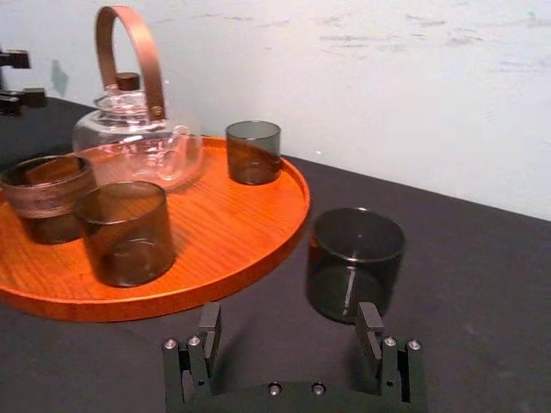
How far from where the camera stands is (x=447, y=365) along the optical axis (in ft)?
0.695

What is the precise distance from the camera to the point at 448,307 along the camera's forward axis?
0.831 feet

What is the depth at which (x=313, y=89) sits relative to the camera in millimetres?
451

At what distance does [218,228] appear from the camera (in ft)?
1.097

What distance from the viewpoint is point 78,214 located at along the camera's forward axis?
23.9 centimetres

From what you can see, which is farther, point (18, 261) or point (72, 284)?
point (18, 261)

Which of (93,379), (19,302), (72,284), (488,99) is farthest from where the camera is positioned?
(488,99)

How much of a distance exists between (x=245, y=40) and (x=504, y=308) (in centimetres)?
43.9

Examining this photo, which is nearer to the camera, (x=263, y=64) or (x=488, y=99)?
(x=488, y=99)

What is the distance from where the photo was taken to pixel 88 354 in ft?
0.699

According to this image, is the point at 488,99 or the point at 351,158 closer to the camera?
the point at 488,99

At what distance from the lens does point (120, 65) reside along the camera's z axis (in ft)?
2.065

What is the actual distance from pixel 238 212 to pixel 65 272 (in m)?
0.164

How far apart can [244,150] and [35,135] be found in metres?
0.407

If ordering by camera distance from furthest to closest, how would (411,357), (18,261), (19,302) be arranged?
(18,261), (19,302), (411,357)

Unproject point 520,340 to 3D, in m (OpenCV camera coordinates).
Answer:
(0.166, 0.088, 0.229)

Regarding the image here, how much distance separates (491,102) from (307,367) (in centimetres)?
32.9

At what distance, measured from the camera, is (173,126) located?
0.369 m

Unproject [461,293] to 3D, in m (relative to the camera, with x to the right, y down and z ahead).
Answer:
(0.146, 0.065, 0.266)

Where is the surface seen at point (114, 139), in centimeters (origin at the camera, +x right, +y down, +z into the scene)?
(-16.9, -7.5, 35.1)

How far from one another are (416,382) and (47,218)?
29.8 cm

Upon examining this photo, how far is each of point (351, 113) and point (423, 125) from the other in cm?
8.9

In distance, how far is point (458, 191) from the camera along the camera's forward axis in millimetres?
408
